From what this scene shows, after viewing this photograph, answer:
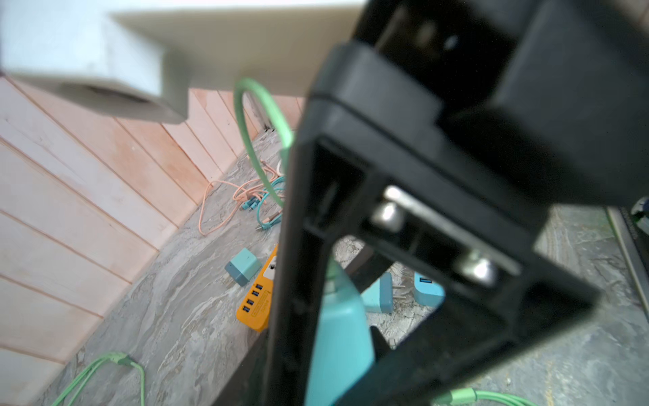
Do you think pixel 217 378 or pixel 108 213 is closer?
pixel 217 378

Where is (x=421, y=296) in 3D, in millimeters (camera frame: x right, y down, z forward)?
(117, 95, 259)

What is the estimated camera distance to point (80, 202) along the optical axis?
1.329 ft

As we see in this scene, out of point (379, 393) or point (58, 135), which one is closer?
point (379, 393)

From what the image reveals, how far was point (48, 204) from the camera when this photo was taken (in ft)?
1.225

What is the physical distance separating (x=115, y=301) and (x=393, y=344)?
50.3 cm

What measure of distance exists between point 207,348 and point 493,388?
33.6cm

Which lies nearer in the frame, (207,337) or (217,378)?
(217,378)

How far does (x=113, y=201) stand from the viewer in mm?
444

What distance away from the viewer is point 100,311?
438 mm

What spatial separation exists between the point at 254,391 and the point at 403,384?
0.040 meters

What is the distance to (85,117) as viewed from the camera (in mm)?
401

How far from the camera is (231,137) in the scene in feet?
2.160

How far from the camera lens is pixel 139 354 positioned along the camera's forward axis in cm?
34.3

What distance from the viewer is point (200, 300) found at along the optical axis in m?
0.373

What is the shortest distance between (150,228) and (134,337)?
0.717 feet

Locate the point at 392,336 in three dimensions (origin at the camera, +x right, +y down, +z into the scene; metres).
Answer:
(0.085, 0.138, 0.261)
